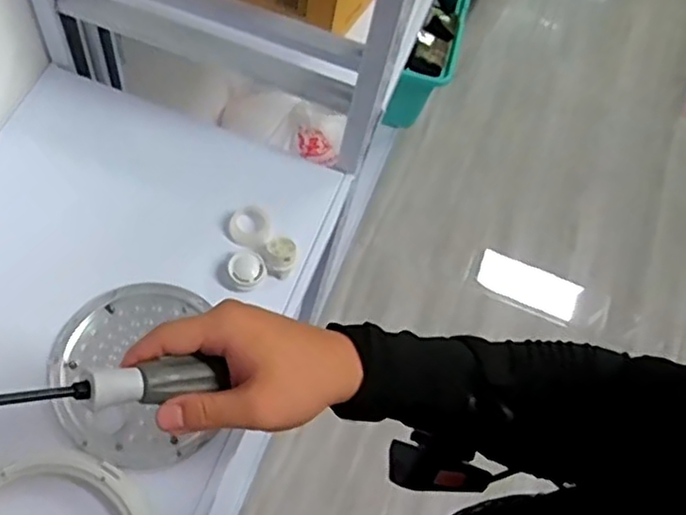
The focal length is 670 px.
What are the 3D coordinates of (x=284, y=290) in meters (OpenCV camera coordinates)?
(-0.064, 0.035, 0.715)

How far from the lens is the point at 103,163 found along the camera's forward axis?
802 millimetres

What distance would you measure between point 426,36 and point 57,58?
3.642ft

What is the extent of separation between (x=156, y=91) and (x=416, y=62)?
2.037 feet

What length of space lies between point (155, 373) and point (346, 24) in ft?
2.024

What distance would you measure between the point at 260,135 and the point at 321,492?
0.838 m

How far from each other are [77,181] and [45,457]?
0.359 m

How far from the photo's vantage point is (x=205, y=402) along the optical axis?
1.265ft

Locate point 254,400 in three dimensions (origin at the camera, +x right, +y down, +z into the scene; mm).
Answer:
(-52, 83, 384)

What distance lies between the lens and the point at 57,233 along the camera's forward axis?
78.9 centimetres

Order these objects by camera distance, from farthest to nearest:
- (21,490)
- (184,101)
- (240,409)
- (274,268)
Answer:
(184,101), (274,268), (21,490), (240,409)

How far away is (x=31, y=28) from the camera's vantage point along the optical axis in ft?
2.434

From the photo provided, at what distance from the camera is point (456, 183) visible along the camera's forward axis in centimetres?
192.8

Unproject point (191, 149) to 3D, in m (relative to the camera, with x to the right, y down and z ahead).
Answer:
(-0.189, -0.135, 0.816)

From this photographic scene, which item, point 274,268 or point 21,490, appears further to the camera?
point 274,268

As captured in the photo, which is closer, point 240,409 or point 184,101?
point 240,409

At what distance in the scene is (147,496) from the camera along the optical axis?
1.940ft

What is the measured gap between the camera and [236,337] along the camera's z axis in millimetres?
391

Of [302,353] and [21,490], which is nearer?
[302,353]

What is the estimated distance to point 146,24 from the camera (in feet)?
2.420

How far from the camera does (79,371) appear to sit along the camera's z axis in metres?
0.629

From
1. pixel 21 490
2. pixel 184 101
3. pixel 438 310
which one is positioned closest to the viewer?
pixel 21 490

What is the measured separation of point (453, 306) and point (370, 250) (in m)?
0.277
